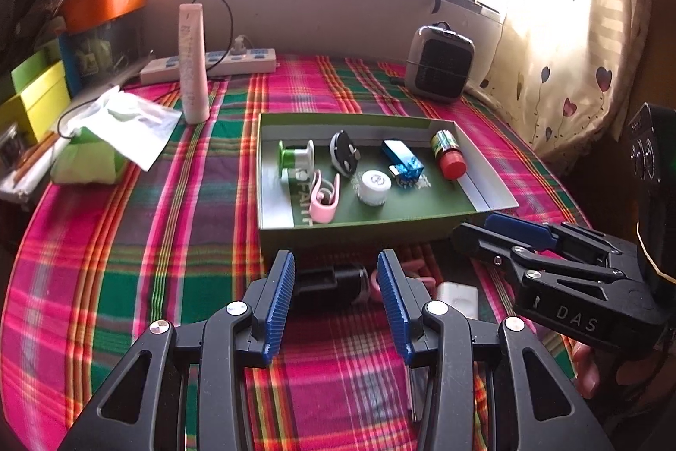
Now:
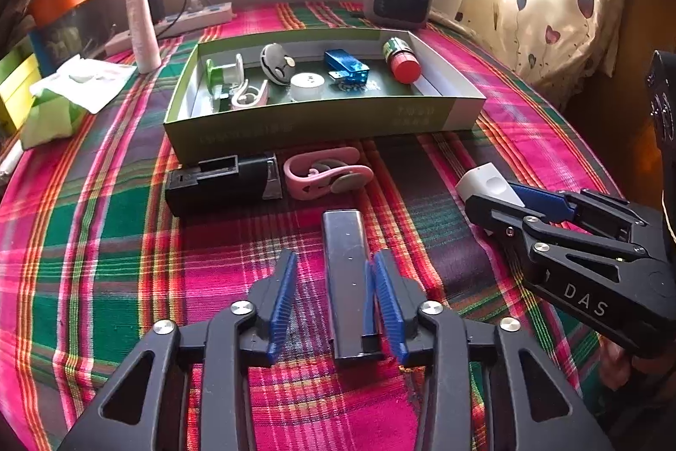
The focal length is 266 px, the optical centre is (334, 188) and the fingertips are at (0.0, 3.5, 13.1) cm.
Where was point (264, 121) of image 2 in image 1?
[352, 235]
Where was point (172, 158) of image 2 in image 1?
[250, 247]
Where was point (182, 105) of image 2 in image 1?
[257, 191]
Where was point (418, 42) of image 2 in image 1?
[461, 133]
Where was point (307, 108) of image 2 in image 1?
[386, 225]
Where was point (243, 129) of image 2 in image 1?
[331, 238]
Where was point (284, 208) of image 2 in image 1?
[365, 309]
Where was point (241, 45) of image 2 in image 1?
[304, 121]
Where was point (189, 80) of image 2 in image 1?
[258, 157]
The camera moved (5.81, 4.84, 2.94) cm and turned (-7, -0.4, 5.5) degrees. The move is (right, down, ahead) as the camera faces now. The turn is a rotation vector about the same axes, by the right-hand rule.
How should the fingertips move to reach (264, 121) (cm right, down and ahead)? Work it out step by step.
In image 1: (352, 235)
Lens distortion: small
Corrected for the turn = (352, 235) rotated by (7, 0.4, -5.5) degrees = (356, 200)
Disparity in x = 356 - 264 = 92 px
Pixels from centre = 356 - 334 = 22 px
Depth = (focal length * move right - pixels from centre * move ahead) / disparity = (266 * 5.81 - 22 * 2.94) / 92 = (1545.46 - 64.68) / 92 = 1480.78 / 92 = 16.1 cm
Right of the camera ~ -4.4 cm
Down from the camera ~ -4.3 cm
From the fingertips = (right, down, depth) - fingertips = (-4.4, -4.3, 16.1) - (0.0, 3.5, 13.1) = (-4.4, -7.8, 3.0) cm
Would the fingertips close on that exact spot? no
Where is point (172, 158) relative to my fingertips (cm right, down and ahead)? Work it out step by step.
In image 1: (250, 247)
Lens distortion: too large to triangulate
Estimated depth ~ 16.5 cm
Right of the camera ~ -11.6 cm
Down from the camera ~ -2.2 cm
From the fingertips = (right, down, depth) - fingertips = (-11.6, -2.2, 16.5) - (0.0, 3.5, 13.1) = (-11.6, -5.7, 3.4) cm
Would the fingertips close on that exact spot? no
